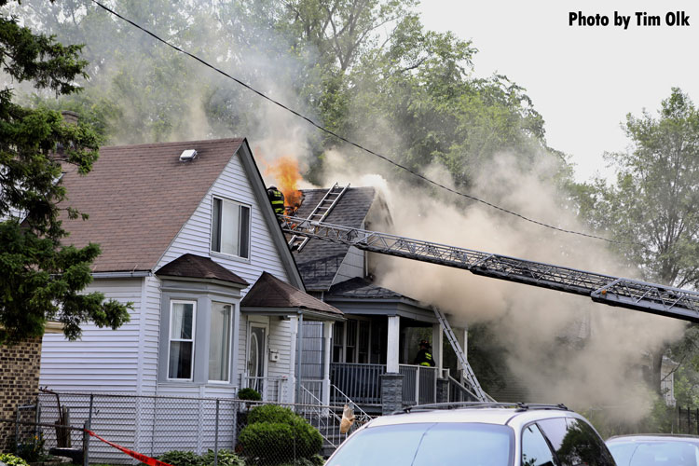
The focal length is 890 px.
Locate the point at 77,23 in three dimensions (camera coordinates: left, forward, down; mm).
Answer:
(16635, 54531, -12812)

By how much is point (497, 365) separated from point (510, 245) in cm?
567

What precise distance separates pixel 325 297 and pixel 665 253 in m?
14.7

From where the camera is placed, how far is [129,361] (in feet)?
60.1

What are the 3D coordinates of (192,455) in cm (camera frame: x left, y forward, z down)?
(300, 1703, 425)

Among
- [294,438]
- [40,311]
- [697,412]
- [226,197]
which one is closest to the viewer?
[40,311]

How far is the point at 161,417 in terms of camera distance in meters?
18.1

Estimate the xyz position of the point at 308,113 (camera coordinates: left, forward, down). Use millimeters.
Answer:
(2105, 46250, -6220)

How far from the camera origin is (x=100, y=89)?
5116 centimetres

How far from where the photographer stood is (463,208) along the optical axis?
114ft

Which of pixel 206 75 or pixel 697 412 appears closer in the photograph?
pixel 697 412

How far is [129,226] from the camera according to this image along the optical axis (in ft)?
63.8

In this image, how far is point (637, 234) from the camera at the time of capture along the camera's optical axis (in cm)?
3403

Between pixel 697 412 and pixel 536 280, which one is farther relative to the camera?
pixel 697 412

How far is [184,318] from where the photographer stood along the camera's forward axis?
1898 cm

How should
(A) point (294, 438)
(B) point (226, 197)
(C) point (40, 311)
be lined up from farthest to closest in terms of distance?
(B) point (226, 197), (A) point (294, 438), (C) point (40, 311)

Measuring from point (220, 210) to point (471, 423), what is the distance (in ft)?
49.3

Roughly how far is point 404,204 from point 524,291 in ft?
17.9

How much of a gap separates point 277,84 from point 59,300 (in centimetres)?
3707

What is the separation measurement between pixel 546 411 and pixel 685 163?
28420 mm

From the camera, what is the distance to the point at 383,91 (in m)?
46.5

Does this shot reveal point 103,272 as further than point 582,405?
No

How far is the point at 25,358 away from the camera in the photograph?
15883mm
